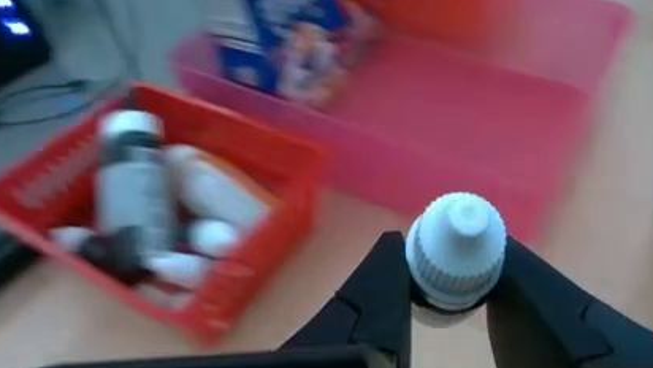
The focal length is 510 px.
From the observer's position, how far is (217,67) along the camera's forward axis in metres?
0.369

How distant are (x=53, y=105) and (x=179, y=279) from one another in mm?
1988

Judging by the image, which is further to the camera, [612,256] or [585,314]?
[612,256]

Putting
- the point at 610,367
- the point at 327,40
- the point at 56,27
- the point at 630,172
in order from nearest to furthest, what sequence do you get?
the point at 610,367 < the point at 630,172 < the point at 327,40 < the point at 56,27

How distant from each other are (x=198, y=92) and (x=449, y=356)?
213 millimetres

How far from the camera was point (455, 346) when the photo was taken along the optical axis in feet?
0.790

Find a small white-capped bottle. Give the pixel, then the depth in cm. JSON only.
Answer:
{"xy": [455, 249], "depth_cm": 7.9}

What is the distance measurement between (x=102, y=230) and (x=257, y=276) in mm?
85

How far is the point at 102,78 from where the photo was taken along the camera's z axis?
2.076 metres

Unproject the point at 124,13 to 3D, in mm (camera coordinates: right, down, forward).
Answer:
(-907, -779, 2449)

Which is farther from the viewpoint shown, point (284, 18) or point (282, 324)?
point (284, 18)

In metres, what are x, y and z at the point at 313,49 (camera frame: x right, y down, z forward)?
(-0.008, -0.089, 0.343)

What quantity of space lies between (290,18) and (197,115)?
0.266 feet

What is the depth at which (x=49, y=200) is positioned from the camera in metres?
0.314

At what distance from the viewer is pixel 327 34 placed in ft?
1.146

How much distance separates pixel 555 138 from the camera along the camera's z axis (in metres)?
0.323

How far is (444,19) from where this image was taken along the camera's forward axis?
0.396 metres

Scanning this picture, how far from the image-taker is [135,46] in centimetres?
222.2
